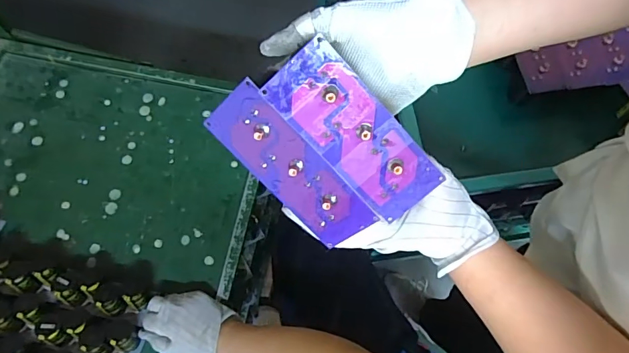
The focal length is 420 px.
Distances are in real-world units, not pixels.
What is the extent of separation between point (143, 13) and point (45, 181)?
0.985m

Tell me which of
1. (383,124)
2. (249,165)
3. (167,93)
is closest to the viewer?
(383,124)

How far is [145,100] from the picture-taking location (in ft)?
2.546

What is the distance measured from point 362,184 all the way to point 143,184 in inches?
20.94

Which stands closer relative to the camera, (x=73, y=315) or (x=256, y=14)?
(x=73, y=315)

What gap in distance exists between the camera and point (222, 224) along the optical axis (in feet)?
2.315

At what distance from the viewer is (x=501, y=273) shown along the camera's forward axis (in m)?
0.322

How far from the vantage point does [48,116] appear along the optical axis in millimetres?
768

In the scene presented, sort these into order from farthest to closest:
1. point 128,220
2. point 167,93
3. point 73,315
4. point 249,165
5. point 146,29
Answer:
point 146,29, point 167,93, point 128,220, point 73,315, point 249,165

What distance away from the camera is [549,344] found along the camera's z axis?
0.299m

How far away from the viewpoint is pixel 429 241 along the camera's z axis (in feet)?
1.084

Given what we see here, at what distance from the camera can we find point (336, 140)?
29.1cm

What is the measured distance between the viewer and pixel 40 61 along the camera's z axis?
2.624 feet

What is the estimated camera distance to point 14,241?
0.685 meters

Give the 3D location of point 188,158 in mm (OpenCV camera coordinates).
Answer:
(-221, -32, 744)

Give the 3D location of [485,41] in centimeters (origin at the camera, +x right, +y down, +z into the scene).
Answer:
(11.8, -9.3, 29.3)

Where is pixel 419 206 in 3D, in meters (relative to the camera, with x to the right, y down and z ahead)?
(0.078, 0.022, 0.318)

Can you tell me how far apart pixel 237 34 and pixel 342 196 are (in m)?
1.383

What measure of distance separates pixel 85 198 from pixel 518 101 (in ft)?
2.383

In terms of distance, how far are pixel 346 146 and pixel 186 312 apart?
0.422 metres

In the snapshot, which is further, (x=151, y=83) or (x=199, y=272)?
(x=151, y=83)

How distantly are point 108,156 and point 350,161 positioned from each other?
591mm

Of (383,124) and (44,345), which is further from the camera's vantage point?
(44,345)
